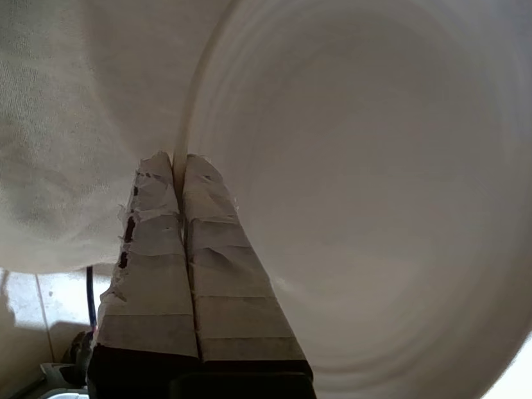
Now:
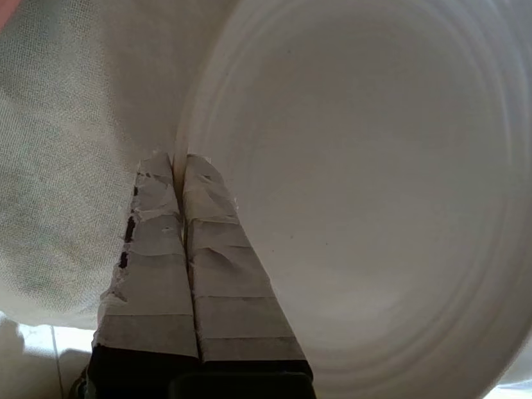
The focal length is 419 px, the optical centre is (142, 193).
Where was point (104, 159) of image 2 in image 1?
[86, 101]
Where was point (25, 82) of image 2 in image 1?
[13, 34]
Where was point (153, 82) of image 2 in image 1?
[124, 32]
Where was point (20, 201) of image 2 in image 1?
[14, 140]
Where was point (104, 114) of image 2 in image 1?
[83, 61]
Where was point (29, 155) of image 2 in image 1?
[19, 99]
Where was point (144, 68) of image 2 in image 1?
[115, 20]
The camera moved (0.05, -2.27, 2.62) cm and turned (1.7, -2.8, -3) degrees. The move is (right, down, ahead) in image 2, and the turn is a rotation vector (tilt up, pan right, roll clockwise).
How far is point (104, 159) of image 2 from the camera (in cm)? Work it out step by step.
Match in image 1: (86, 101)
Lens distortion: small
Without the rotation = (86, 101) rotated by (-1.7, 2.8, 3) degrees = (111, 112)
Disparity in y = 112 − 159 = -47 px
Pixels from centre = 112 − 193 = -81 px
Depth = (focal length × move down − pixels from centre × move ahead) ÷ disparity = (419 × (-2.27) − (-81) × 2.62) ÷ (-47) = (-951.13 − (-212.22)) ÷ (-47) = -738.91 ÷ (-47) = 15.7 cm
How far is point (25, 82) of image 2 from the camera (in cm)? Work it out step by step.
Match in image 1: (13, 34)
Lens distortion: small
Without the rotation = (13, 34) rotated by (-1.7, 2.8, 3) degrees = (44, 44)
Disparity in y = 44 − 82 = -38 px
Pixels from centre = 44 − 193 = -149 px
Depth = (focal length × move down − pixels from centre × move ahead) ÷ disparity = (419 × (-2.27) − (-149) × 2.62) ÷ (-38) = (-951.13 − (-390.38)) ÷ (-38) = -560.75 ÷ (-38) = 14.8 cm
